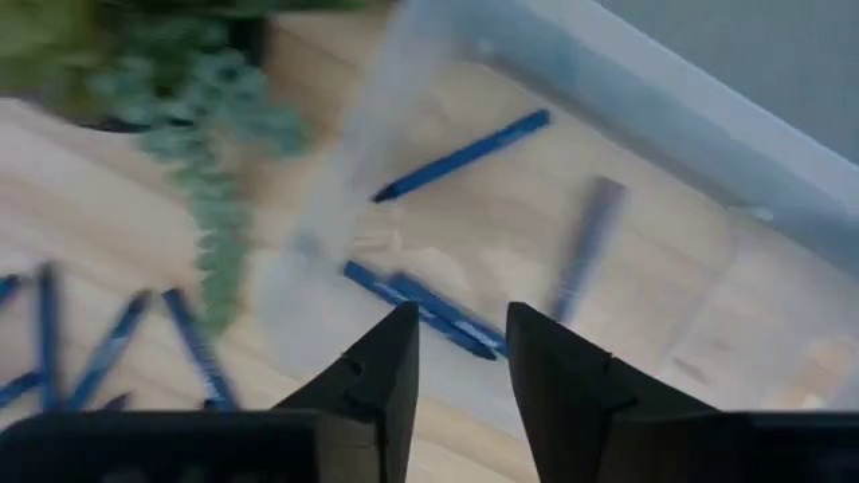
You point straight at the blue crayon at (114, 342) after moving 0.17 metres to the left and 0.07 metres down.
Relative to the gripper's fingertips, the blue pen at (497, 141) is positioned 0.02 metres to the right, 0.03 metres up and 0.11 metres forward.
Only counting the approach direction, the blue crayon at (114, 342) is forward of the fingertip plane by 0.09 metres.
